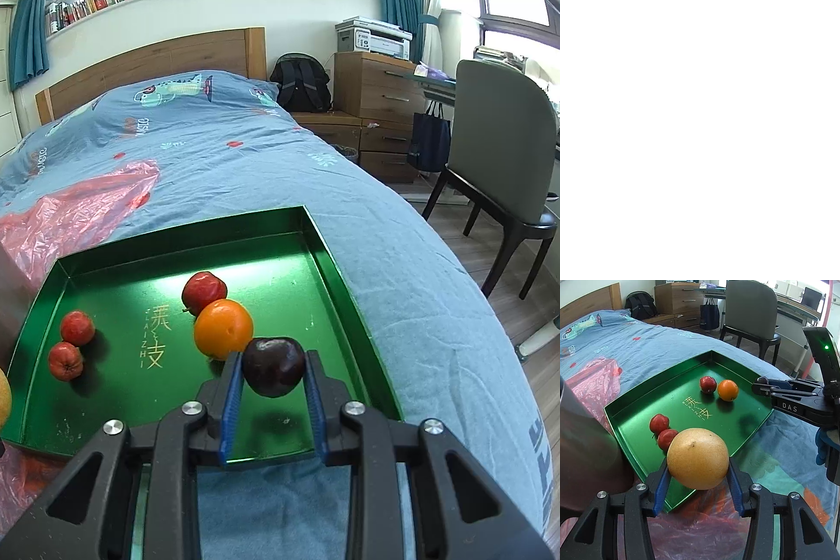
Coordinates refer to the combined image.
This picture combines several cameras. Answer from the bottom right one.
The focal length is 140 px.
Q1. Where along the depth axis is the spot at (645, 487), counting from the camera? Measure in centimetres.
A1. about 7.2 cm

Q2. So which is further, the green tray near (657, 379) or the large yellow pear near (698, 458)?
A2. the green tray

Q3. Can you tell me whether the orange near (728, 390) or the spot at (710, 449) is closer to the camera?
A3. the spot at (710, 449)

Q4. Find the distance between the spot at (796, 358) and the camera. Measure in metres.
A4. about 1.105 m

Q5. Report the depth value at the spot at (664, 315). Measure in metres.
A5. about 1.176 m

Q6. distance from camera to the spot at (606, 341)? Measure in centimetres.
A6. about 55.2 cm

